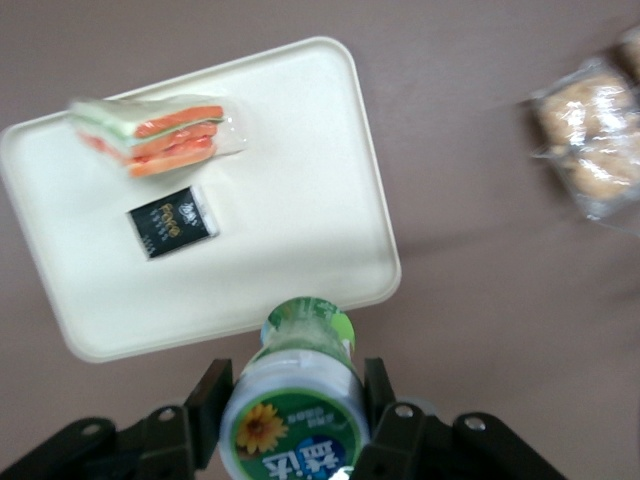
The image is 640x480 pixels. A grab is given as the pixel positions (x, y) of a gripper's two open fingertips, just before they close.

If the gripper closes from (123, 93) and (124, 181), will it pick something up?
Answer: Yes

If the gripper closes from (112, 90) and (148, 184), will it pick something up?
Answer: Yes

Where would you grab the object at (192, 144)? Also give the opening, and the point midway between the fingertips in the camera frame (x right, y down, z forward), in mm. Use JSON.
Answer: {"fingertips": [[135, 90], [155, 186]], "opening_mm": 87, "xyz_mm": [-165, -94, 353]}

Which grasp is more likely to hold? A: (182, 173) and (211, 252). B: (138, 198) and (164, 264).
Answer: B

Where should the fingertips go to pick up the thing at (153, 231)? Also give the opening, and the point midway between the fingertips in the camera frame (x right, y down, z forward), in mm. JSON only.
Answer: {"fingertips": [[172, 186], [202, 248]], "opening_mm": 71, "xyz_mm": [-143, -24, 401]}

